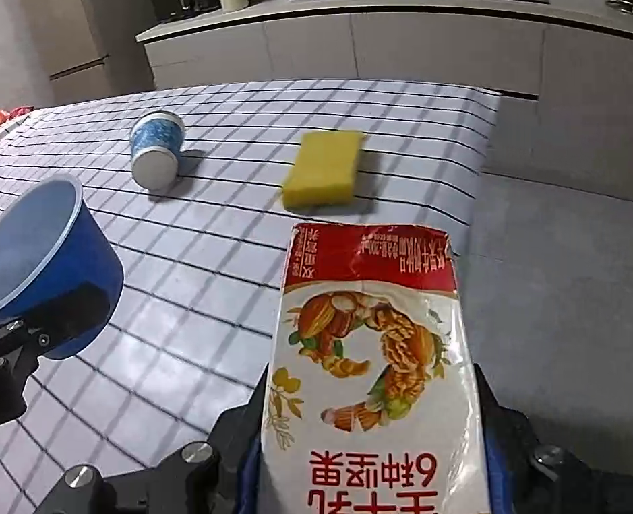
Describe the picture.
A gripper holds a red and white package with nuts pictured on it over a checked tablecloth, with a blue cup, a patterned cup and a yellow block nearby.
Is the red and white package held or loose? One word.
Held
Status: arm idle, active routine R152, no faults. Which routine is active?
The active routine is R152.
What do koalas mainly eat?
Eucalyptus leaves
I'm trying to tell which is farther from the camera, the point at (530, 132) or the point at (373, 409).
The point at (530, 132).
